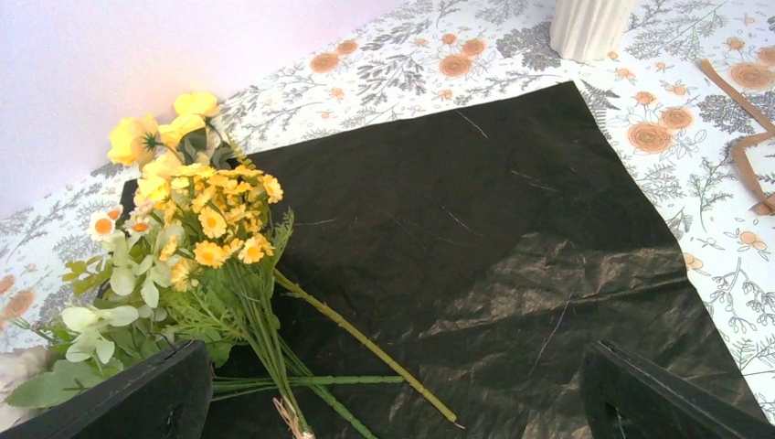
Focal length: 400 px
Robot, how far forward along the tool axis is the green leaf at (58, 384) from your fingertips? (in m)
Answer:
0.109 metres.
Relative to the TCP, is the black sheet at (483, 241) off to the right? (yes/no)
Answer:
Yes.
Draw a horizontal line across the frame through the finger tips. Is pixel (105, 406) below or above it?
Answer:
Below.
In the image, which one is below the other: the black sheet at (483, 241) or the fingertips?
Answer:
The fingertips.
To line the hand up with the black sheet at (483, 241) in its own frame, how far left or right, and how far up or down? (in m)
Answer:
Right 0.084 metres, down 0.107 metres.
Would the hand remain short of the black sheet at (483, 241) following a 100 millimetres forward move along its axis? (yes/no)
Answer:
Yes.
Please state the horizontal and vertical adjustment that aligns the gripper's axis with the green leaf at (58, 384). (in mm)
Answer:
Left 216 millimetres, down 132 millimetres.
